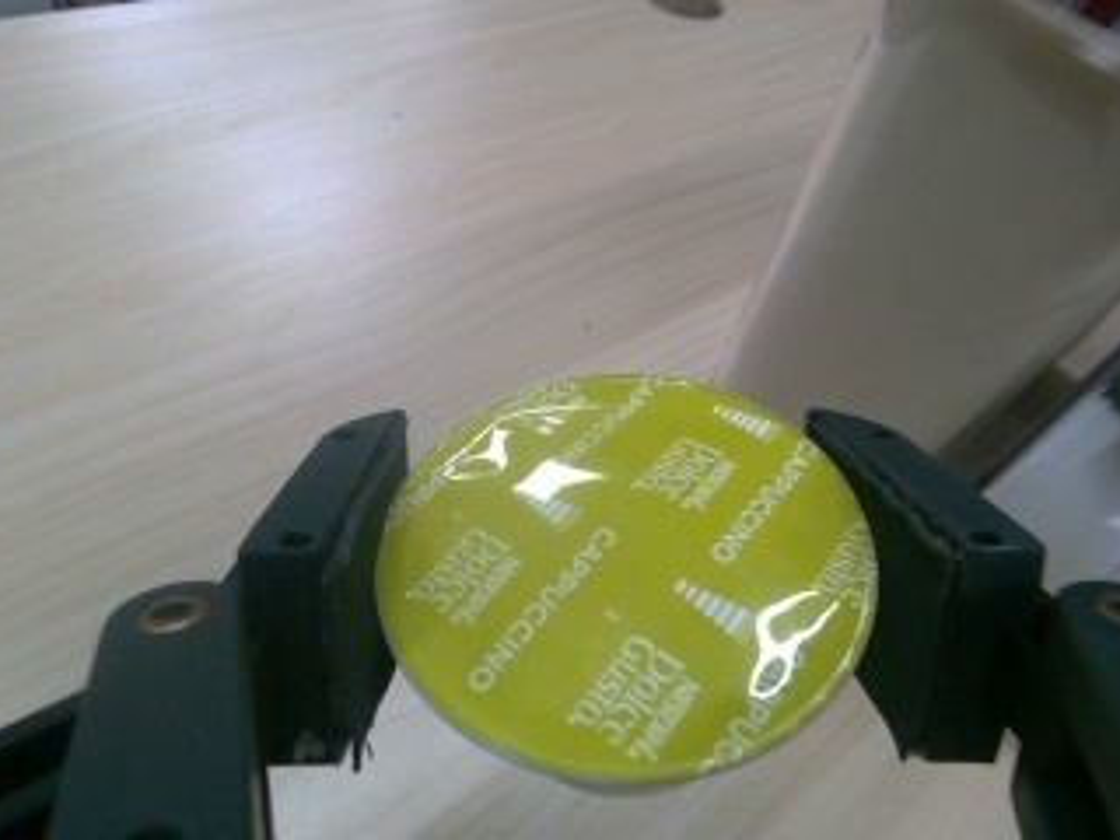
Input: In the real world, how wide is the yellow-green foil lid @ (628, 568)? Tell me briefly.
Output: The span of the yellow-green foil lid @ (628, 568) from edge to edge is 5.0 centimeters.
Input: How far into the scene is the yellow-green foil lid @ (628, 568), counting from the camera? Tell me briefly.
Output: The camera sees the yellow-green foil lid @ (628, 568) at a depth of 7.4 centimeters.
